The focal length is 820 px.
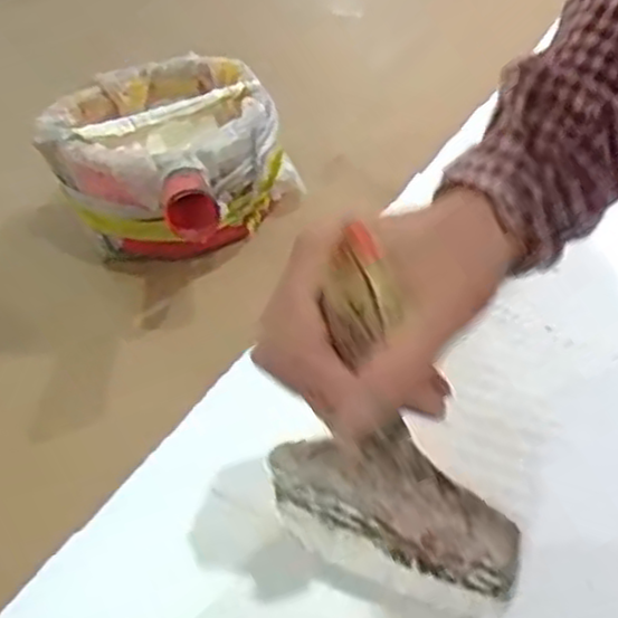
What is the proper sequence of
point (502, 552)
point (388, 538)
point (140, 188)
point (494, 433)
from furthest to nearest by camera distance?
point (140, 188) > point (494, 433) > point (388, 538) > point (502, 552)

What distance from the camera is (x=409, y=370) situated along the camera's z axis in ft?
0.957

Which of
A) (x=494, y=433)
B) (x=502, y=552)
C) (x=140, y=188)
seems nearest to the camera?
(x=502, y=552)

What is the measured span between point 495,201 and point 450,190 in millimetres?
20

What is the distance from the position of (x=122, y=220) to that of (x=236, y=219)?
95 millimetres

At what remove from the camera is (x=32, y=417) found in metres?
0.596

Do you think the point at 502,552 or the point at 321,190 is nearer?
the point at 502,552

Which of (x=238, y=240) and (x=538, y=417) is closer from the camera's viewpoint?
(x=538, y=417)

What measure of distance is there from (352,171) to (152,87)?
208 millimetres

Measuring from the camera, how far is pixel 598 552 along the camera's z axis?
0.401m

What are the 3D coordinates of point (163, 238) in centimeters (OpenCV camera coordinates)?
(-12.2, -5.9, 70.0)

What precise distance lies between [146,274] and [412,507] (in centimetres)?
42.3

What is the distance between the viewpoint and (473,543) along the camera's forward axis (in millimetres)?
341

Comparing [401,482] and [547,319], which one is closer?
[401,482]

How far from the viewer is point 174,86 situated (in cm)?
81.0

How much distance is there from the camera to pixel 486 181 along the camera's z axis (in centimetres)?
32.6

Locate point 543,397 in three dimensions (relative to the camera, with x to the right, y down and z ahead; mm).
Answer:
(145, 54, 494)

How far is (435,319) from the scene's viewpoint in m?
0.294

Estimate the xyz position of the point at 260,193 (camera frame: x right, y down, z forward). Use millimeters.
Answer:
(-40, -98, 698)

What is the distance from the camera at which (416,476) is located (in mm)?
336

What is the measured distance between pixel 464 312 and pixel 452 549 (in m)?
0.113

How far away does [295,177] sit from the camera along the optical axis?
0.762 meters

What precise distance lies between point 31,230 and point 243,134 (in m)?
0.240
